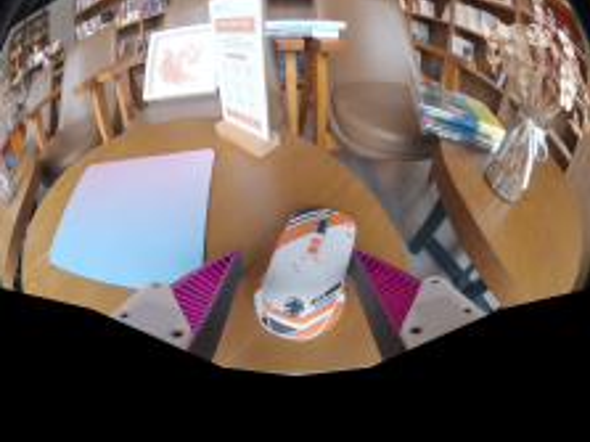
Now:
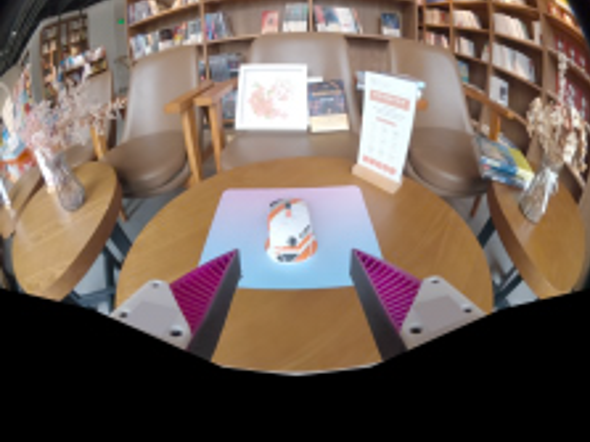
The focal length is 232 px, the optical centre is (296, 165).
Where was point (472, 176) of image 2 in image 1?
[414, 133]
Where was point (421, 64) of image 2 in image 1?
[358, 13]
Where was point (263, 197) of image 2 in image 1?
[116, 170]
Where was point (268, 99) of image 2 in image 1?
[178, 64]
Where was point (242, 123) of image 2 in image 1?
[150, 93]
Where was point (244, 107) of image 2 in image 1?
[154, 76]
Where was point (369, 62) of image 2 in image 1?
hidden
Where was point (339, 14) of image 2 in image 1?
out of view
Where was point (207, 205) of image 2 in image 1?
[73, 184]
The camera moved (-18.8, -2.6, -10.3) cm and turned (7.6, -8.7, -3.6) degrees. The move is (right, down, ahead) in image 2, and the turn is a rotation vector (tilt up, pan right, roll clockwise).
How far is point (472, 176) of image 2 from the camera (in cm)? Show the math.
In image 1: (414, 133)
Lens distortion: too large to triangulate
Depth by eye ≈ 60.8 cm
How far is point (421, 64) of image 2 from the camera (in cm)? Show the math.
In image 1: (358, 13)
Lens distortion: too large to triangulate
Depth by eye ≈ 90.2 cm
